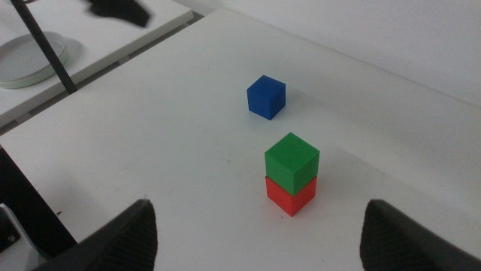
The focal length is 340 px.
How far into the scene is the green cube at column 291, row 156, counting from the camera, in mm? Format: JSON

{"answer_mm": 427}

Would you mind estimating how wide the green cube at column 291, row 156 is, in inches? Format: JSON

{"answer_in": 2.6}

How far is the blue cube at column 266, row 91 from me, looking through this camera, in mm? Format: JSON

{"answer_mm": 580}

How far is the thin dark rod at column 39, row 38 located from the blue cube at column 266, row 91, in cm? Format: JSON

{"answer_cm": 43.0}

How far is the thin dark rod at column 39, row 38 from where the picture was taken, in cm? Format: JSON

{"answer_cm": 62.9}

